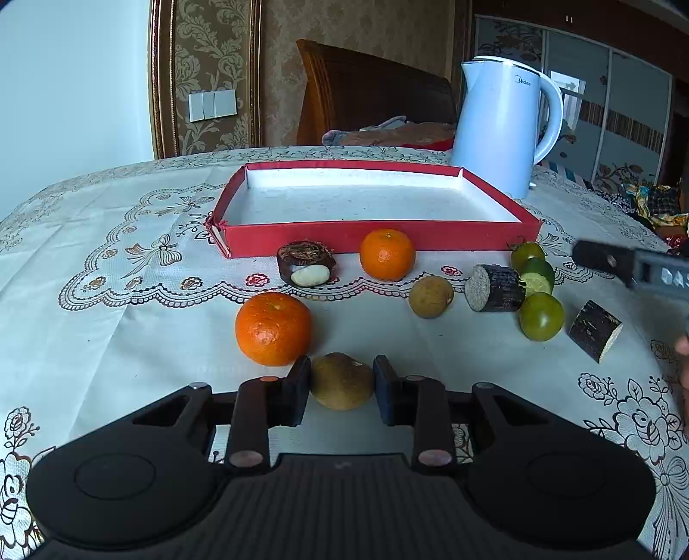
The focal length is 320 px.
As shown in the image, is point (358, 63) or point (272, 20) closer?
point (272, 20)

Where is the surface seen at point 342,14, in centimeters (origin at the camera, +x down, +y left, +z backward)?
(-128.1, -0.8, -111.9)

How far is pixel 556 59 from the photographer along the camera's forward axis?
86.42 inches

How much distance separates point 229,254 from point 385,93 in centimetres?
160.7

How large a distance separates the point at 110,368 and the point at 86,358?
1.01 inches

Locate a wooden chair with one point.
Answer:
[370,92]

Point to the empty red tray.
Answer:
[352,199]

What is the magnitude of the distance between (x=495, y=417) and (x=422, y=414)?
0.77 inches

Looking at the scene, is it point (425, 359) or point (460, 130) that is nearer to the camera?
point (425, 359)

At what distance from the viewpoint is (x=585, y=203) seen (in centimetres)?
51.9

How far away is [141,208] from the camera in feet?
1.17

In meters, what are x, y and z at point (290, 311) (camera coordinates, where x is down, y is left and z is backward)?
(0.013, 0.026, -0.167)

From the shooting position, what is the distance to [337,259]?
267mm

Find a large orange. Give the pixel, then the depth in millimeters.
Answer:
(273, 328), 159 millimeters

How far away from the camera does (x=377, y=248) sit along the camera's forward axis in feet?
0.77

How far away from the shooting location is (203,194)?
1.288 ft

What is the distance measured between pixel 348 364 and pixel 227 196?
241 millimetres

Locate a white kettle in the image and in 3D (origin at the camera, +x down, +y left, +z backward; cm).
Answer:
(504, 129), at (-24.5, -25.4, -41.4)

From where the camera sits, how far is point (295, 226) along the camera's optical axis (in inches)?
9.52

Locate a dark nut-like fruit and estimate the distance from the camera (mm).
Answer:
(307, 269), 222 mm

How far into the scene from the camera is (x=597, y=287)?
10.12 inches

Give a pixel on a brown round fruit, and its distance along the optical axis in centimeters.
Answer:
(342,381), 13.3 centimeters

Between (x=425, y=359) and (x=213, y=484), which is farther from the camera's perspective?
(x=425, y=359)
